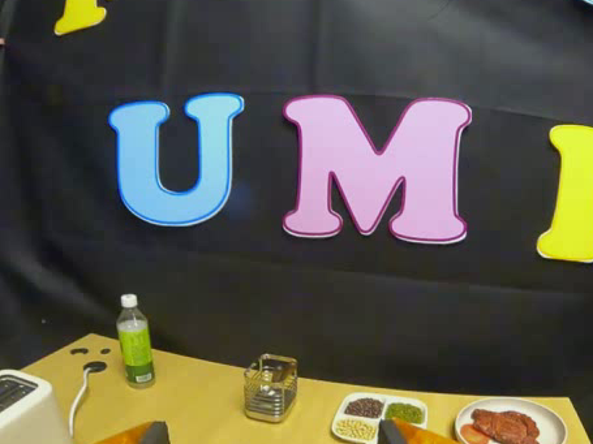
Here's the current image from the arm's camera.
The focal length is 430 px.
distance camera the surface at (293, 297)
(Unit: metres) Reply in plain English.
The surface at (293, 297) appears at a camera distance of 0.856 meters.

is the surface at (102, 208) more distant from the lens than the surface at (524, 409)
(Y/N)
Y

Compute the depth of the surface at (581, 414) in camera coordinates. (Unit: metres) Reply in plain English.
The distance between the lens and the surface at (581, 414) is 0.724 meters.

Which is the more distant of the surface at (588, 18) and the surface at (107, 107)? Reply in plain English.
Comparing the surface at (107, 107) and the surface at (588, 18), the more distant object is the surface at (107, 107).

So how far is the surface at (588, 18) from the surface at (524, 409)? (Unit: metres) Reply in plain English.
The real-world distance between the surface at (588, 18) and the surface at (524, 409) is approximately 0.887 meters.

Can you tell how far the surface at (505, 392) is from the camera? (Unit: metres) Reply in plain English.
From where the picture was taken, the surface at (505, 392) is about 0.763 meters away.

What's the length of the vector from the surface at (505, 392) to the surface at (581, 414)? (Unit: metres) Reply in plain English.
From the surface at (505, 392) to the surface at (581, 414) it is 0.237 meters.

